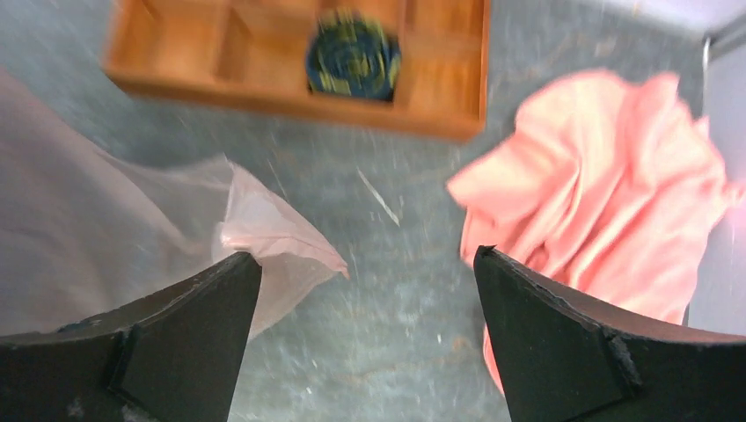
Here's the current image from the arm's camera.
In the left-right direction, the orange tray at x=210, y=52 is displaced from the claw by 6 inches left.
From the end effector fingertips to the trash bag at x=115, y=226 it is 11 inches.
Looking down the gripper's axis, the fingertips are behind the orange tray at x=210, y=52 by 11 inches.
